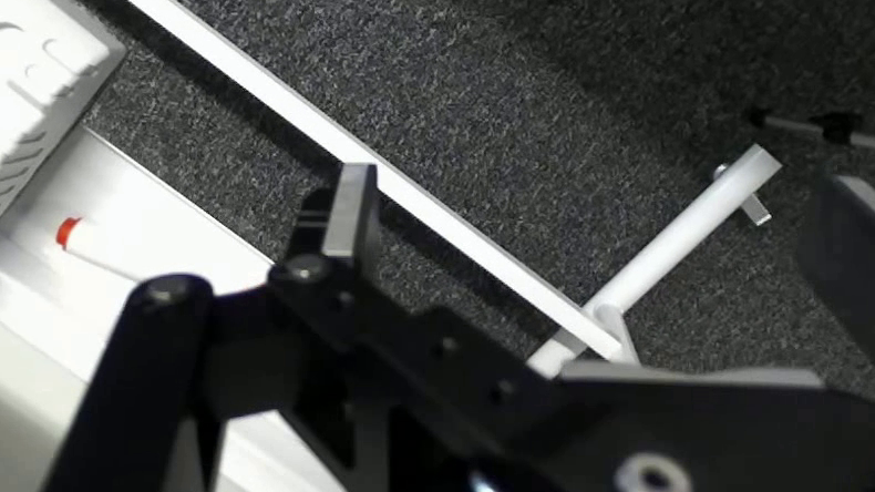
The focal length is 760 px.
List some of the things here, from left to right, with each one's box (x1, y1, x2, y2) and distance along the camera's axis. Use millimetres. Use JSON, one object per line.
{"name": "white marker with red tip", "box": [55, 217, 168, 281], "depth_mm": 348}
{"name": "white metal frame", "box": [528, 145, 781, 377], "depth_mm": 900}

